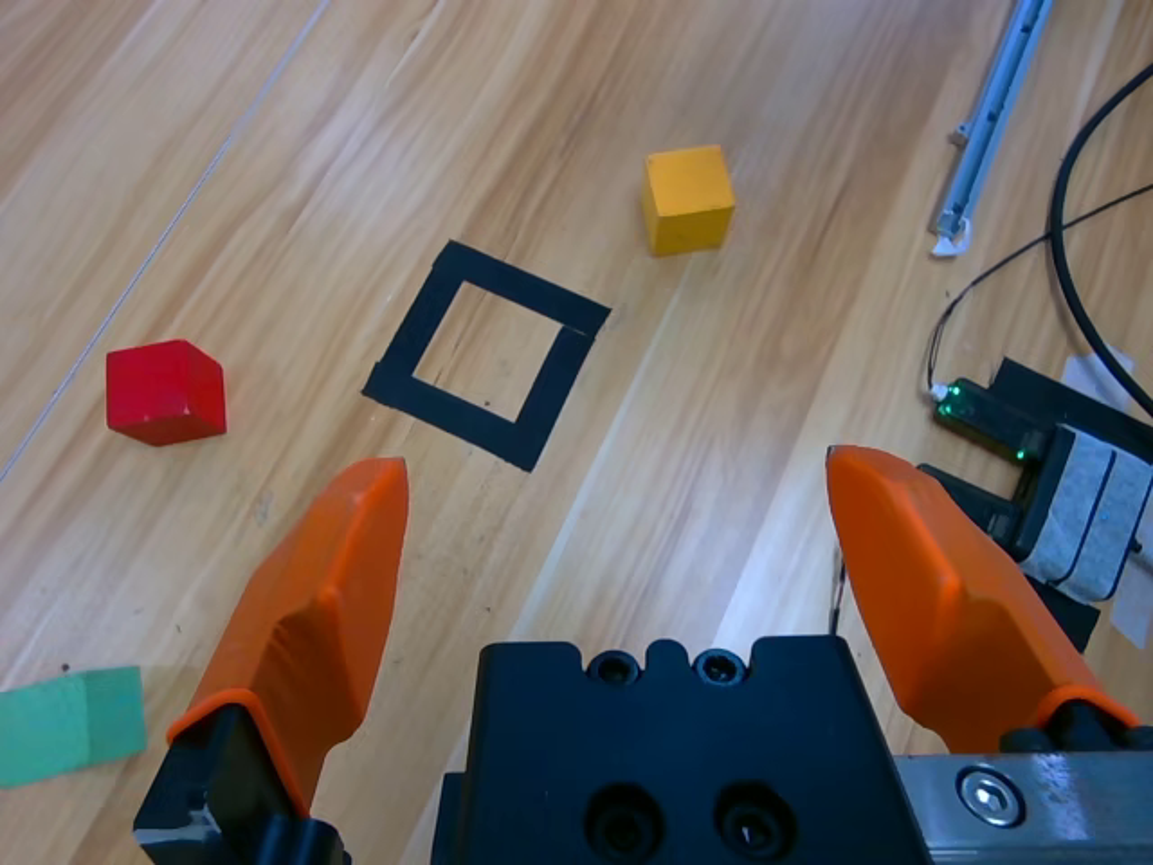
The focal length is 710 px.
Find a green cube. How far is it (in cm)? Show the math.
Pixel: (71, 727)
Endpoints: (56, 678), (80, 768)
Size in the image = sqrt((80 - 56)^2 + (768 - 678)^2) = 93 px
Real size: about 4.1 cm
Depth = focal length * real size / size in the image = 710 * 4.1 / 93 = 31.3 cm
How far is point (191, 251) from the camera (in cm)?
40.8
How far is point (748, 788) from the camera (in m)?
0.067
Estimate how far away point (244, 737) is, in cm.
7.9
